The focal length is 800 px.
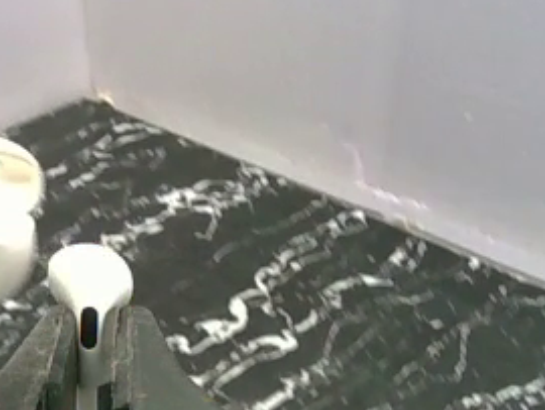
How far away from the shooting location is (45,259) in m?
0.620

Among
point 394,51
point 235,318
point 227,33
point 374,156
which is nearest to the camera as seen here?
point 235,318

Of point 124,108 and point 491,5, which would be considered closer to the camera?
point 491,5

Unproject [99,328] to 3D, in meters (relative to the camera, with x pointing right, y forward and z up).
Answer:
(-0.031, 0.140, -0.022)

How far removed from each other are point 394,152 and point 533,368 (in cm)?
23.4

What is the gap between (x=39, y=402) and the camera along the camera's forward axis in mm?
91

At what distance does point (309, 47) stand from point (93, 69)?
0.316 m

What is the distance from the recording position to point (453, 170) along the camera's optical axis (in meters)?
0.676

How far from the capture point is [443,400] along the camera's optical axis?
0.506 meters

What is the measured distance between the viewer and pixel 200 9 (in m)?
0.783

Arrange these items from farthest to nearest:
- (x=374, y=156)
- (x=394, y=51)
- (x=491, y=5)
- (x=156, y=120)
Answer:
(x=156, y=120)
(x=374, y=156)
(x=394, y=51)
(x=491, y=5)

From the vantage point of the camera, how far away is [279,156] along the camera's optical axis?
2.539 feet

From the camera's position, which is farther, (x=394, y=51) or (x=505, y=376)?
(x=394, y=51)

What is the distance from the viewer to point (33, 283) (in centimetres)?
59.0

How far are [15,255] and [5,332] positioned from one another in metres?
0.355

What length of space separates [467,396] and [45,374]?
44.7cm

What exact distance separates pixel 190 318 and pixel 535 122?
28.9 centimetres

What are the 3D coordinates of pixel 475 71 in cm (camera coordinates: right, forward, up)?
(14.9, 63.3, 10.0)

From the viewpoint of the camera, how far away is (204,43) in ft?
2.612

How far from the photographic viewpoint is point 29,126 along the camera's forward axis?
0.840 m

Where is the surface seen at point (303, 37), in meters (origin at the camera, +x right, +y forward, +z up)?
(0.025, 0.720, 0.147)

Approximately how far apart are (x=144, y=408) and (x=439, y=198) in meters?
0.622

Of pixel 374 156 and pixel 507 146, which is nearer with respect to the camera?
pixel 507 146
